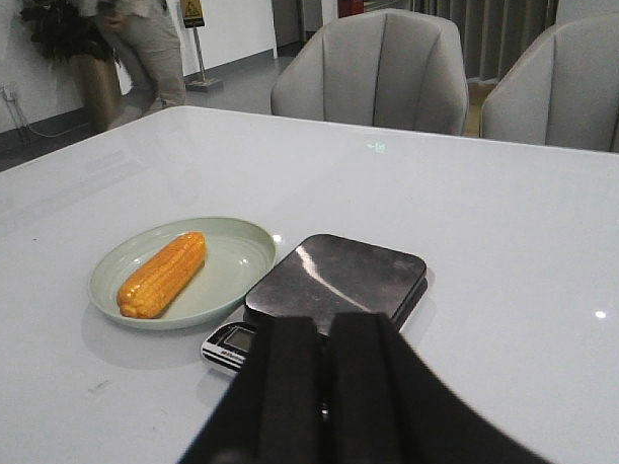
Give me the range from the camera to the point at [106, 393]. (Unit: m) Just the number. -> 0.425
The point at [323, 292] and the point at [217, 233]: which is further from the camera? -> point at [217, 233]
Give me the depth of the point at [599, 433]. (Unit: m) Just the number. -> 0.358
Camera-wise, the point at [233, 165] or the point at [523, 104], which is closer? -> point at [233, 165]
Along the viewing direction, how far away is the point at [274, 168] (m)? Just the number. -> 0.824
